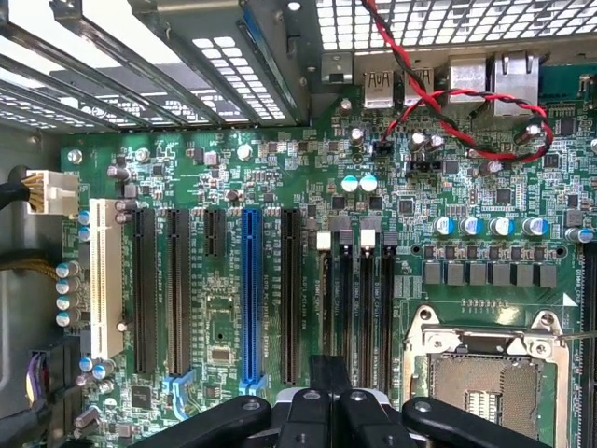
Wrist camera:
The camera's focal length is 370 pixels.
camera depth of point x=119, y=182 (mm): 205
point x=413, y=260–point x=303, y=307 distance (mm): 61
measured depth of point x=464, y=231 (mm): 177
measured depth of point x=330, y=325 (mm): 189
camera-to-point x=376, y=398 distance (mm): 106
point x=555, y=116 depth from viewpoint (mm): 173
